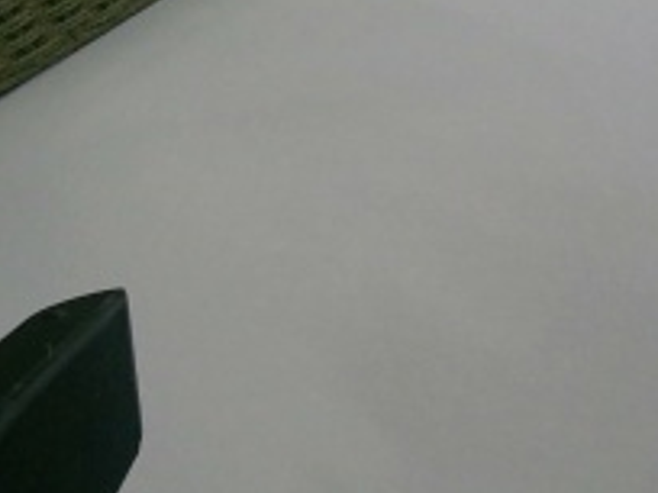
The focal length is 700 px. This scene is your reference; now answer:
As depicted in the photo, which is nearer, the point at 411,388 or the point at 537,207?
the point at 411,388

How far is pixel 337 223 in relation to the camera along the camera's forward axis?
29.2 centimetres

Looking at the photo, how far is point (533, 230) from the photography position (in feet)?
0.878

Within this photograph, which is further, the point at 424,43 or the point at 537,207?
the point at 424,43

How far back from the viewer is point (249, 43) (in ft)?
1.255

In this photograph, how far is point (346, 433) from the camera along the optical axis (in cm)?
23.4

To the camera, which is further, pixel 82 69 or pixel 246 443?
pixel 82 69

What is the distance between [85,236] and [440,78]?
7.00 inches

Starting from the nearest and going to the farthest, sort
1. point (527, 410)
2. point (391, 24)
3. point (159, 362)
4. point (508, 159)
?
1. point (527, 410)
2. point (159, 362)
3. point (508, 159)
4. point (391, 24)

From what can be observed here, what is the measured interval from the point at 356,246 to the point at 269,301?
0.134 feet

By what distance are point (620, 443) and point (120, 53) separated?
32.7 cm

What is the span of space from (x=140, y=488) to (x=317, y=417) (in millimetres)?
65

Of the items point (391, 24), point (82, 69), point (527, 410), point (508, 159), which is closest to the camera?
point (527, 410)

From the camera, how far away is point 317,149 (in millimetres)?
322

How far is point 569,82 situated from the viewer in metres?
0.312

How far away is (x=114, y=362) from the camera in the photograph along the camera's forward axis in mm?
89

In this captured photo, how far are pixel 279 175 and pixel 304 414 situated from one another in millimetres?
118

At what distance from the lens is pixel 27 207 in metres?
0.340

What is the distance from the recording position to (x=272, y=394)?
0.249 metres

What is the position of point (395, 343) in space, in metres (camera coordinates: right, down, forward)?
(0.024, 0.035, 0.251)

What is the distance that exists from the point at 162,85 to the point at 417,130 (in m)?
0.143

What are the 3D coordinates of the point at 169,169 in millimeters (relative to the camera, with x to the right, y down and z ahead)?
(-74, -36, 335)

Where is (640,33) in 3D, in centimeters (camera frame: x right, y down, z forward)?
(14.4, -9.8, 32.1)
